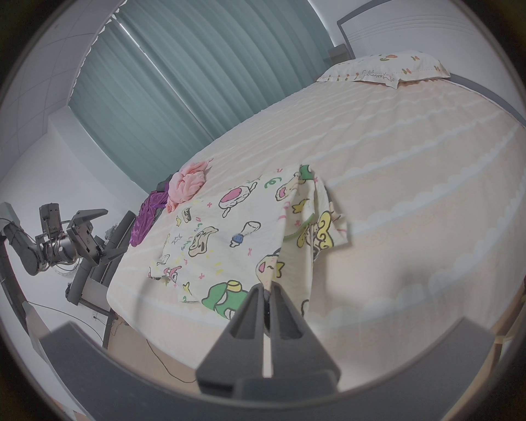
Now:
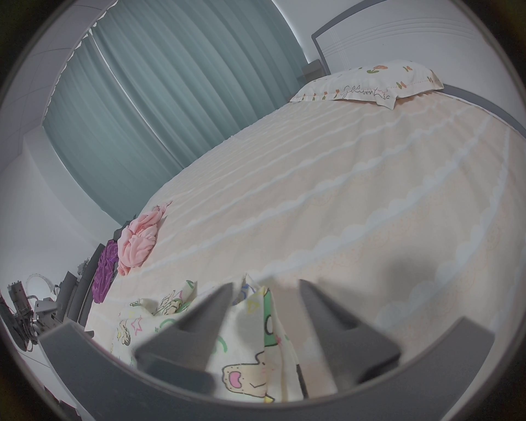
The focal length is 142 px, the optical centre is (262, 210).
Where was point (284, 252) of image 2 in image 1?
[314, 153]
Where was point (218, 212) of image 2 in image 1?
[265, 149]
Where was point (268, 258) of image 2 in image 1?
[305, 157]
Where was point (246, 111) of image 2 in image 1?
[274, 88]
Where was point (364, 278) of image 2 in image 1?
[356, 155]
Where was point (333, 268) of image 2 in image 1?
[340, 154]
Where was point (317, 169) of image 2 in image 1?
[334, 121]
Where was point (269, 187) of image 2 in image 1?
[302, 132]
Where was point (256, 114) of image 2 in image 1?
[283, 91]
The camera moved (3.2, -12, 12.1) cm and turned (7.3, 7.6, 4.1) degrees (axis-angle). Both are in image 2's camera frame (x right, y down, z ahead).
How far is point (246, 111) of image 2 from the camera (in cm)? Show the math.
Same point in image 1: (274, 88)
Lens distortion: too large to triangulate
Depth ≈ 118.3 cm
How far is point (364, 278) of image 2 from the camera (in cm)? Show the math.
Same point in image 1: (356, 155)
Lens distortion: too large to triangulate
Depth ≈ 8.9 cm
